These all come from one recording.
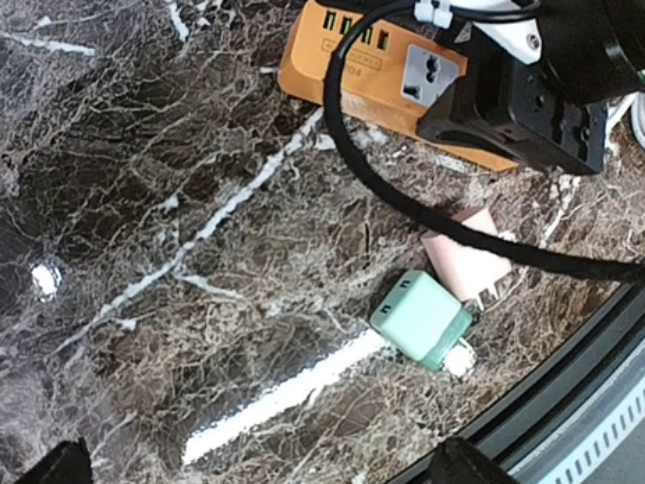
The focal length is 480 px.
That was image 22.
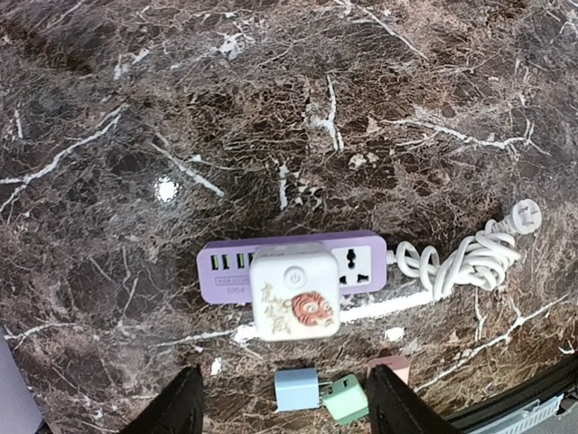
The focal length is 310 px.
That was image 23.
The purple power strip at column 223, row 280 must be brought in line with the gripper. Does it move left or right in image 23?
right
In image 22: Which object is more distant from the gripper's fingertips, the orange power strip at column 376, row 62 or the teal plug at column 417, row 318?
orange power strip
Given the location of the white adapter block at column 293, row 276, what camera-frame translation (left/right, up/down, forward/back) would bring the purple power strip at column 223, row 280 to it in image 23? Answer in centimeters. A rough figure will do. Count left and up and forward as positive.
(-6, +2, -6)
